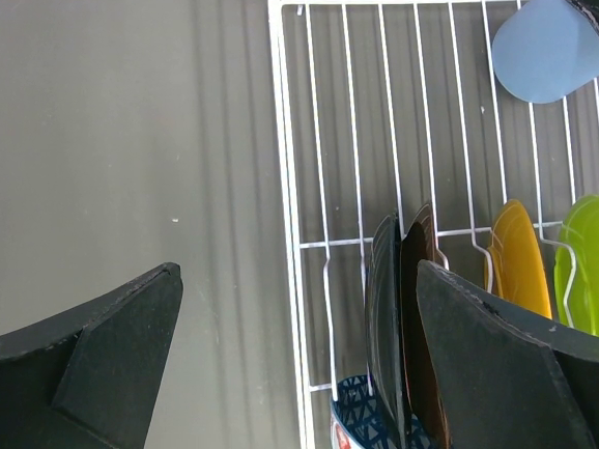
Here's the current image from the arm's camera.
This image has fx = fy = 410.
The rack located at (396, 115) is where the green plate located at (592, 226) has to end up. Which way does it move, left or right?
Left.
In the picture, does the path from the rack located at (396, 115) to the green plate located at (592, 226) go down or up?
Down.
Along the gripper's pointing axis, does a displacement of 18 centimetres bring the fingertips beyond the plane level with the green plate located at (592, 226)?
Yes.
